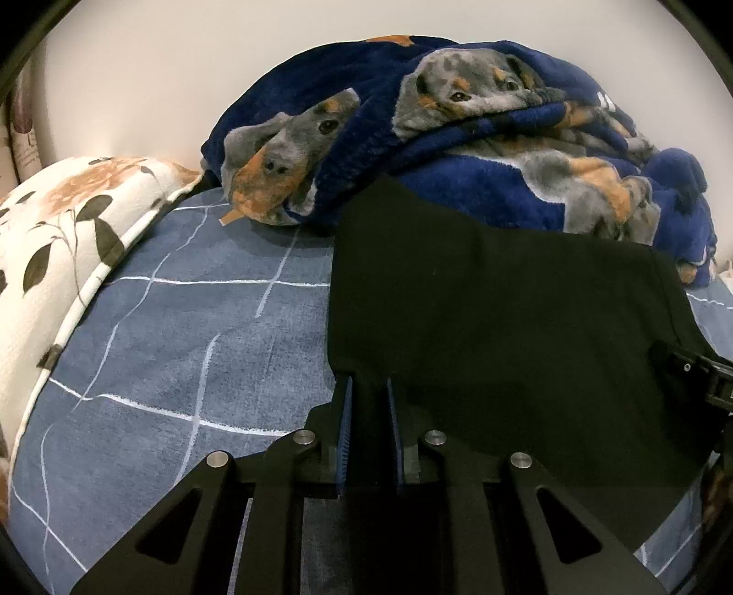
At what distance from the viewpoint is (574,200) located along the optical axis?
16.4 centimetres

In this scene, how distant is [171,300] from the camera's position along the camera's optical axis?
18.2 cm

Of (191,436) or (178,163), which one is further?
(178,163)

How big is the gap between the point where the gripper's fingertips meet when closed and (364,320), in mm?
30

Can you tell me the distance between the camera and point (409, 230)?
151mm

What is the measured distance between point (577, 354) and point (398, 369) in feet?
0.312

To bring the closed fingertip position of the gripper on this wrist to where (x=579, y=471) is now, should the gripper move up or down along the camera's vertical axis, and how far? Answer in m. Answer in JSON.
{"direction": "down", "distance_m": 0.035}

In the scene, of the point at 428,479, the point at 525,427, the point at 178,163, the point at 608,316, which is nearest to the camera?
the point at 428,479

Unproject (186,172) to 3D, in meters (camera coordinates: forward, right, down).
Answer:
(0.315, -0.266, -0.200)

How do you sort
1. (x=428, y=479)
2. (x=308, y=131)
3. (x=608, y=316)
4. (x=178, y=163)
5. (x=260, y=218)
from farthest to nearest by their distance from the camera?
1. (x=178, y=163)
2. (x=260, y=218)
3. (x=308, y=131)
4. (x=608, y=316)
5. (x=428, y=479)

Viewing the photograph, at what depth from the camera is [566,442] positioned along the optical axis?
91mm

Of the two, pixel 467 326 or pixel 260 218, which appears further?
pixel 260 218

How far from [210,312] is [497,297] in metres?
0.180

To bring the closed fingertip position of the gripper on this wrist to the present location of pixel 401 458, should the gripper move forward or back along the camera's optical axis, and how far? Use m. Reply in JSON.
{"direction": "back", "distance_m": 0.061}

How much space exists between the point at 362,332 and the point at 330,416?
0.159 ft

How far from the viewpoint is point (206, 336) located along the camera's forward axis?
160 mm

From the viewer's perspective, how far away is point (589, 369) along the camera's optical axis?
4.30 inches

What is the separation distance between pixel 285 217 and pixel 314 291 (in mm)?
65

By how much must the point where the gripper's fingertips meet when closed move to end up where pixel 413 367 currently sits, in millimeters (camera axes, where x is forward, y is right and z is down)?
(-14, 19, -10)

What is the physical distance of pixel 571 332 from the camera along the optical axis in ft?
0.400

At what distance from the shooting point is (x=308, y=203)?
0.190 m

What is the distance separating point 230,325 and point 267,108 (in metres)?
0.185

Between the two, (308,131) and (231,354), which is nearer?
(231,354)

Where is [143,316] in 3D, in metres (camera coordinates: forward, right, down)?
(0.170, -0.177, 0.005)

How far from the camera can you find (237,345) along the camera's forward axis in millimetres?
142

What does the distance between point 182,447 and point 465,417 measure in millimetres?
135

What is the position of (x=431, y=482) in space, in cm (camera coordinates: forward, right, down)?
(6.2, 1.6, 4.4)
